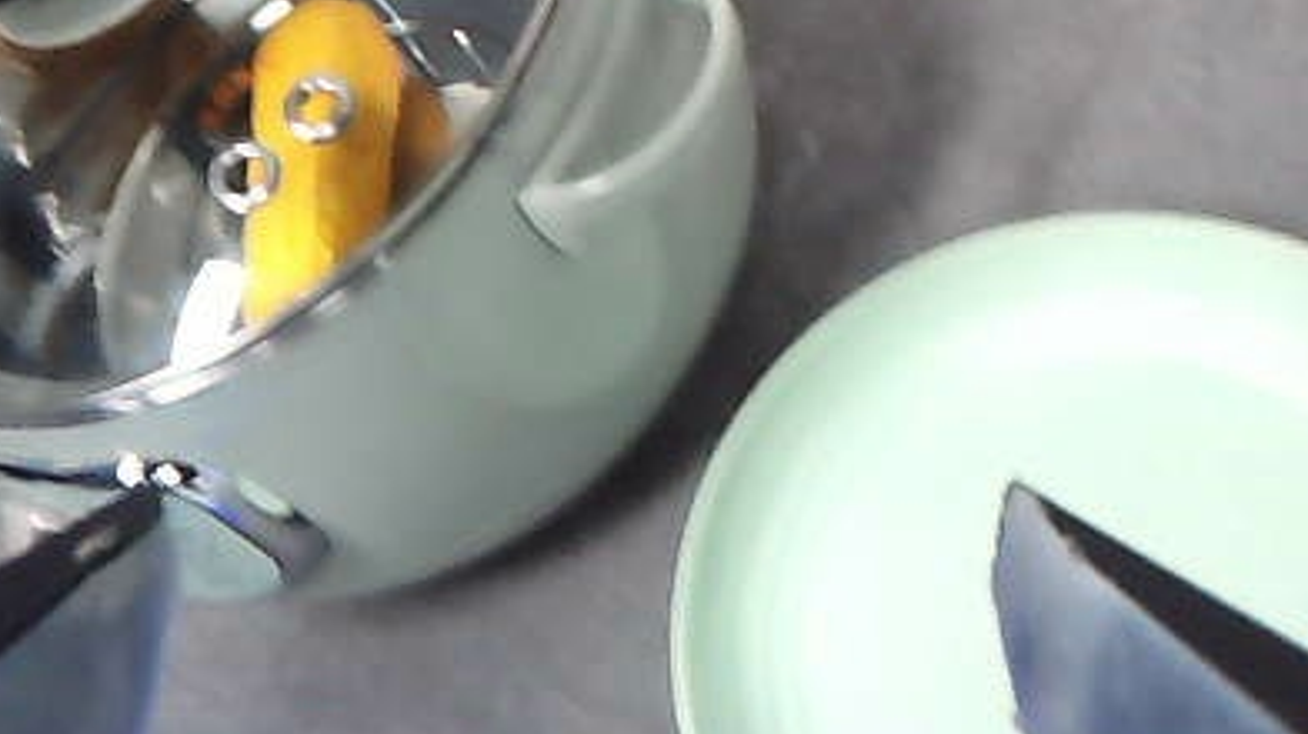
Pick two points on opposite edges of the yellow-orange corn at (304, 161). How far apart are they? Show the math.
Physical size ≈ 4.2 cm
Endpoints: (254, 159), (397, 166)
Apparent size = sqrt((397 - 254)^2 + (166 - 159)^2) = 143 px
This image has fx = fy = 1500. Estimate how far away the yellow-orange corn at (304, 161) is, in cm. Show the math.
Depth = focal length * physical size / apparent size = 1500 * 4.2 / 143 = 44.1 cm
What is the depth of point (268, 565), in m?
0.385
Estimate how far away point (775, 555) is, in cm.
39.7
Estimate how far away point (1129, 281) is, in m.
0.387
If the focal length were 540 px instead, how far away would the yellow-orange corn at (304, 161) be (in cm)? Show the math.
Depth = focal length * physical size / apparent size = 540 * 4.2 / 143 = 15.9 cm
